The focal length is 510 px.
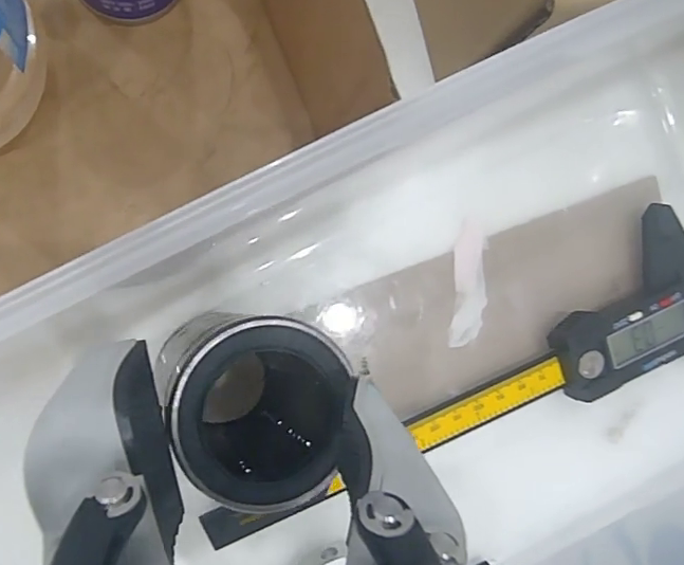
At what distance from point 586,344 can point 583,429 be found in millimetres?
45

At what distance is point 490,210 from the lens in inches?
8.89

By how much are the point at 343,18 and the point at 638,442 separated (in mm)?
217

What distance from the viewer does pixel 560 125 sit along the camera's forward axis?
0.771 ft

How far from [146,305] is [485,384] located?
0.140m

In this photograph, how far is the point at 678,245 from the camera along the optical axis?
235mm

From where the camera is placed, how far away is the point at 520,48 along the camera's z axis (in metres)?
0.122

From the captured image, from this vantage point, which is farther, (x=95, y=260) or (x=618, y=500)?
(x=618, y=500)

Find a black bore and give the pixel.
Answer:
[262, 432]

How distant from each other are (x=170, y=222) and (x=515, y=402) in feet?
0.552

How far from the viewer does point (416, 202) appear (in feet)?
0.713

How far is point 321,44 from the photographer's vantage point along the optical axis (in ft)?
0.569

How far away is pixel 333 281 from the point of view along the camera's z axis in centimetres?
20.7

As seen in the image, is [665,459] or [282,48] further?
[665,459]

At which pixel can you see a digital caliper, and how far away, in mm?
(606, 353), 219 mm

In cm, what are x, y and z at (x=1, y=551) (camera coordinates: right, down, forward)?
(-7.4, 5.7, 9.1)

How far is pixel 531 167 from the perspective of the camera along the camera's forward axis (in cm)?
23.1

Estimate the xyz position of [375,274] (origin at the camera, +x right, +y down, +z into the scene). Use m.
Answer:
(0.013, -0.003, 0.212)
